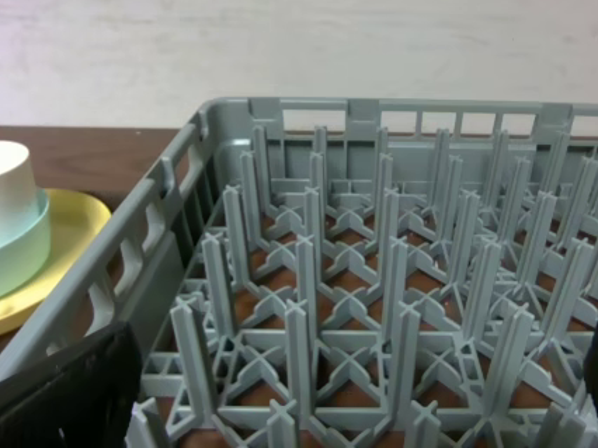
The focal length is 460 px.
- remaining gripper advance to the large grey plastic rack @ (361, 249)?
- 24.7 centimeters
- How much left-right adjustment before the fingers are lined up with the large grey plastic rack?
- right 0.3 centimeters
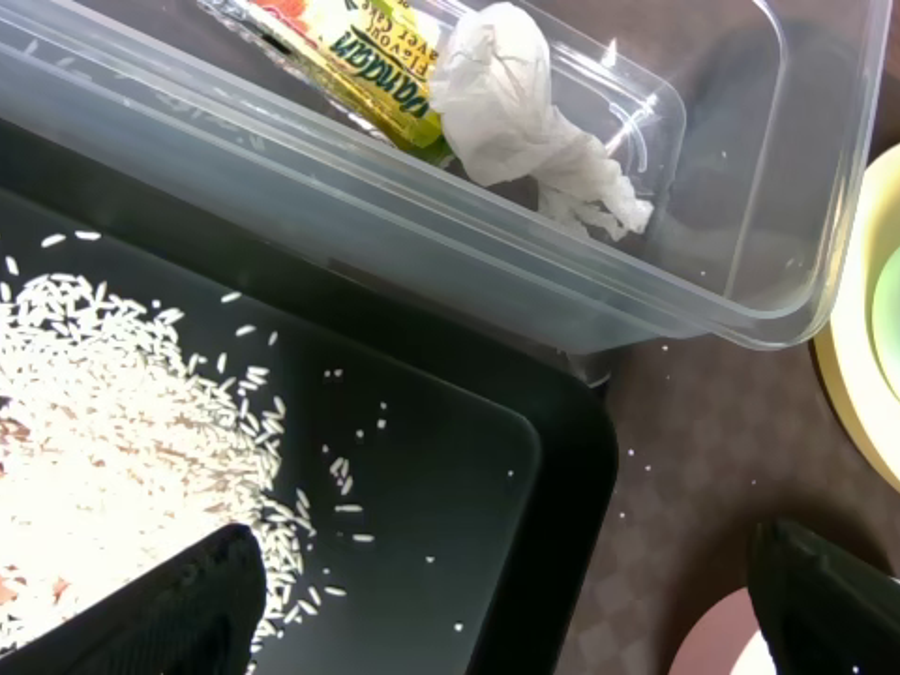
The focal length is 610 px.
- remaining gripper advance to the black tray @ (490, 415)?
- 11.1 centimeters
- How much left-right adjustment before the fingers are lined up with the black tray?
- left 0.3 centimeters
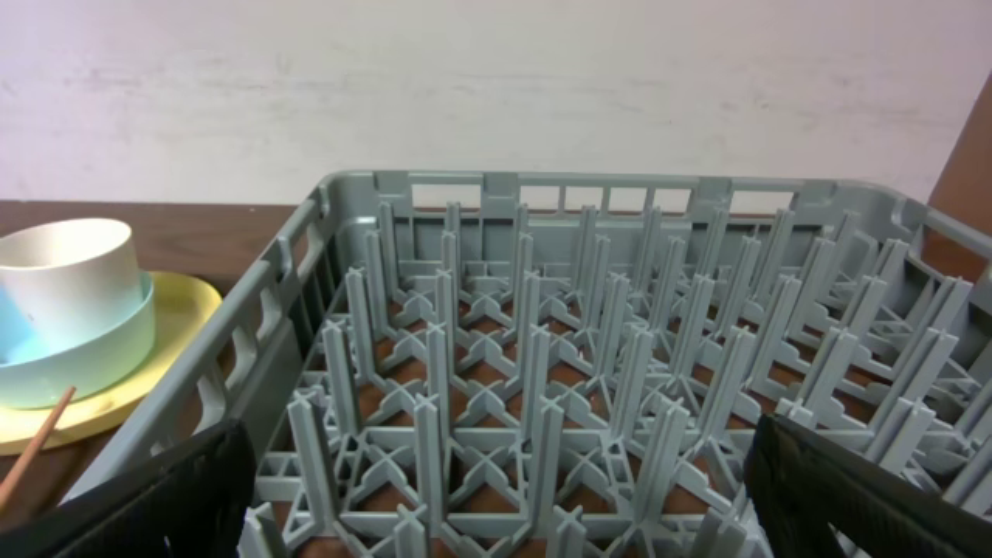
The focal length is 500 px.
- remaining gripper advance to the chopstick?
- 12.9 centimeters
- How much left-right adjustment before the fingers are lined up with the chopstick?
- left 24.0 centimeters
